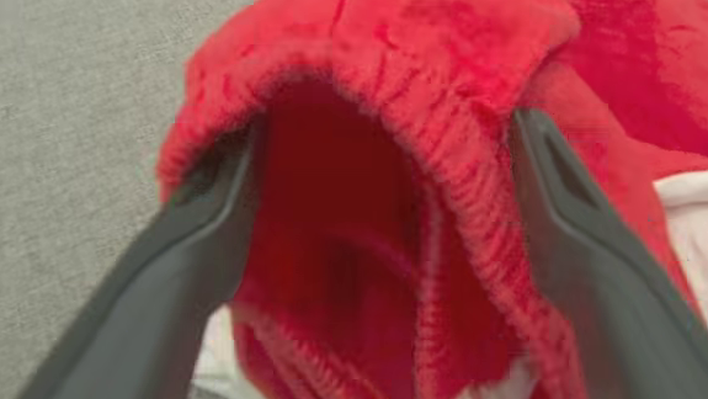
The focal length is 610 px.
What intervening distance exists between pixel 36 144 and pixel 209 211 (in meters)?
0.14

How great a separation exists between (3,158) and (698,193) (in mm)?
198

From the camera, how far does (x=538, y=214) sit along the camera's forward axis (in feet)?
0.29

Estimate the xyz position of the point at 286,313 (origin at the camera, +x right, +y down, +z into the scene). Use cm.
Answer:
(-1.2, 2.0, 11.4)

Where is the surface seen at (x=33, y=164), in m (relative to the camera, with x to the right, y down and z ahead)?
(-0.101, -0.011, 0.191)

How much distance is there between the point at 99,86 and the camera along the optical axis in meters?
0.21

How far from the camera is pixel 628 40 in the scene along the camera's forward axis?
6.11 inches

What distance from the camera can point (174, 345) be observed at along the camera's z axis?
0.07m

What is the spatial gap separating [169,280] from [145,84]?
0.16m

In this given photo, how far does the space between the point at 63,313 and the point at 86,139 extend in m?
0.06

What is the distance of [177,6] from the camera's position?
24.7 centimetres

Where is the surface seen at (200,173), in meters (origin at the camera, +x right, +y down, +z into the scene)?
(-0.023, -0.004, 0.091)

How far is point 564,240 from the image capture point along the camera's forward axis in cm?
8.3

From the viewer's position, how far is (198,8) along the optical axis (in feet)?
0.80

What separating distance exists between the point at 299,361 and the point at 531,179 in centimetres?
5.7

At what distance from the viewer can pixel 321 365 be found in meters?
0.12

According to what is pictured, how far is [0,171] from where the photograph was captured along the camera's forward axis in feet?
0.62

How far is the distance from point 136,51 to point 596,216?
0.20m
